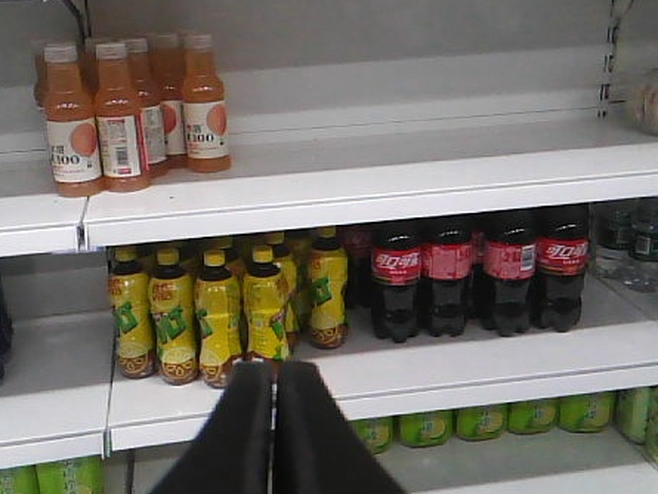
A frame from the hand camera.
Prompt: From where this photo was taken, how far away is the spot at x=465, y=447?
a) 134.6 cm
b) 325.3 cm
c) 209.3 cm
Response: a)

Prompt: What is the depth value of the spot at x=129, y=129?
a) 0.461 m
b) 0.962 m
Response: b)

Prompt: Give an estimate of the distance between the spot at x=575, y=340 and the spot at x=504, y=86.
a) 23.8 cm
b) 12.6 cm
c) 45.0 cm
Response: c)

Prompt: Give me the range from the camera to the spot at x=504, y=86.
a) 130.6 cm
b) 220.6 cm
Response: a)

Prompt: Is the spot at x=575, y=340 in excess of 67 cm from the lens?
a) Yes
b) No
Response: a)

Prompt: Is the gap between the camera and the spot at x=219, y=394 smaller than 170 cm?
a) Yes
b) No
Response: a)

